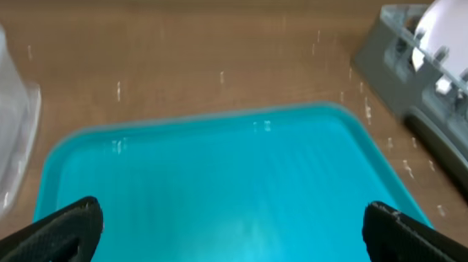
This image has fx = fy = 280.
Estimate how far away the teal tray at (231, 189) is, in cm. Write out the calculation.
Actual size ≈ 41.7 cm
Edge pixels: (40, 186), (401, 184)
Apparent size = √((401 − 40)² + (186 − 184)²) = 361 px
Distance from the camera = focal length × actual size ÷ apparent size = 280 × 41.7 ÷ 361 = 32.3 cm
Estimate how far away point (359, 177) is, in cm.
35.6
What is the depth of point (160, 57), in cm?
47.0
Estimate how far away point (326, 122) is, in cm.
41.5
